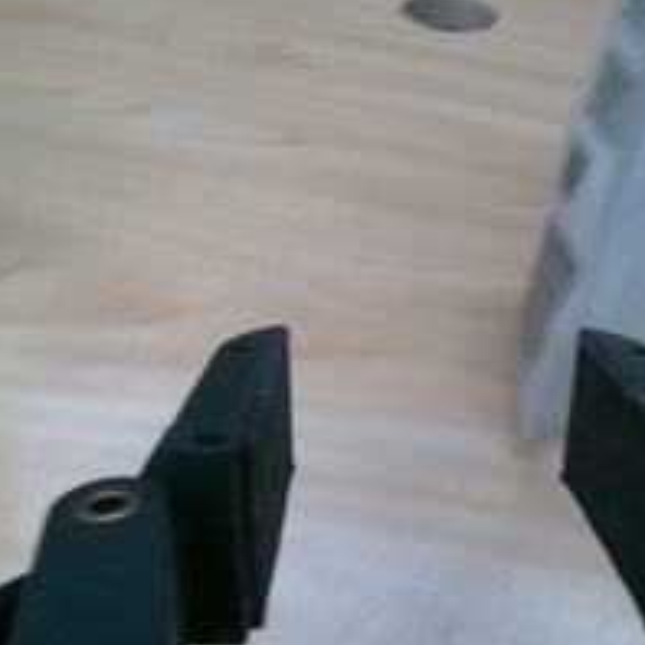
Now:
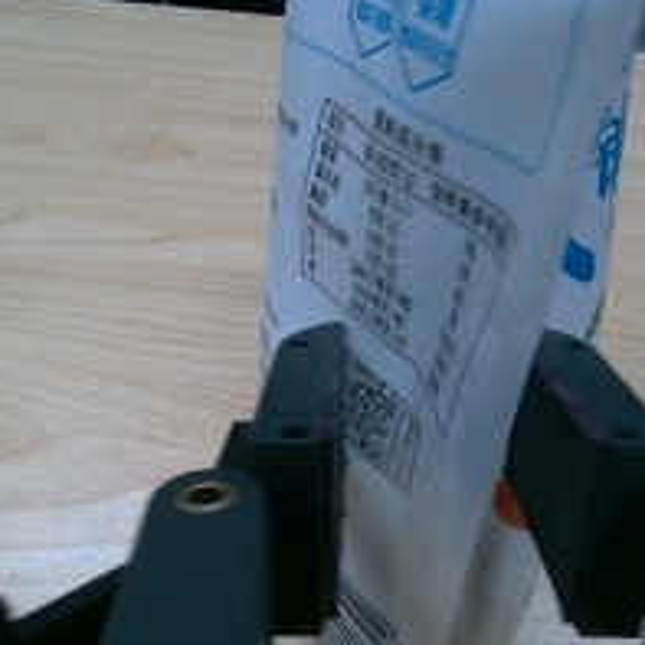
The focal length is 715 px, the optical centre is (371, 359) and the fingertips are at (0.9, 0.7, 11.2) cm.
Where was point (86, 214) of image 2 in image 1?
[211, 112]
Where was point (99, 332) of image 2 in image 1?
[229, 220]
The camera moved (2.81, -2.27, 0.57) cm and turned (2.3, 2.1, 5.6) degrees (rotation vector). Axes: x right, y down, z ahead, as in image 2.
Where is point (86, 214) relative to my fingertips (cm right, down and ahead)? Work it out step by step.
In image 1: (211, 112)
Lens distortion: small
With the camera's turn undone = (211, 112) rotated by (-2.3, -2.1, -5.6) degrees = (163, 159)
Parallax in x = 163 - 86 = 77 px
Pixels from centre = 163 - 371 = -208 px
Depth = (focal length * move right - pixels from centre * move ahead) / parallax = (715 * 2.81 - (-208) * 0.57) / 77 = (2009.15 - (-118.56)) / 77 = 2127.71 / 77 = 27.6 cm
Right of the camera = (x - centre x) * depth / focal length = (86 - 371) * 27.6 / 715 = -11.0 cm
Down from the camera = (y - centre y) * depth / focal length = (214 - 359) * 27.6 / 715 = -5.6 cm
From the fingertips = (right, down, depth) - fingertips = (-11.0, -5.6, 27.6) - (0.9, 0.7, 11.2) = (-11.9, -6.3, 16.4) cm
Would the fingertips close on that exact spot? no
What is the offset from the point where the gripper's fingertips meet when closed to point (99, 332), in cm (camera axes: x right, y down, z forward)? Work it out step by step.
In image 1: (229, 220)
Lens distortion: small
With the camera's turn undone = (229, 220) rotated by (-2.3, -2.1, -5.6) degrees = (191, 264)
Parallax in x = 191 - 99 = 92 px
Pixels from centre = 191 - 371 = -180 px
Depth = (focal length * move right - pixels from centre * move ahead) / parallax = (715 * 2.81 - (-180) * 0.57) / 92 = (2009.15 - (-102.6)) / 92 = 2111.75 / 92 = 23.0 cm
Right of the camera = (x - centre x) * depth / focal length = (99 - 371) * 23.0 / 715 = -8.7 cm
Down from the camera = (y - centre y) * depth / focal length = (332 - 359) * 23.0 / 715 = -0.9 cm
From the fingertips = (right, down, depth) - fingertips = (-8.7, -0.9, 23.0) - (0.9, 0.7, 11.2) = (-9.6, -1.6, 11.8) cm
Would the fingertips close on that exact spot? no
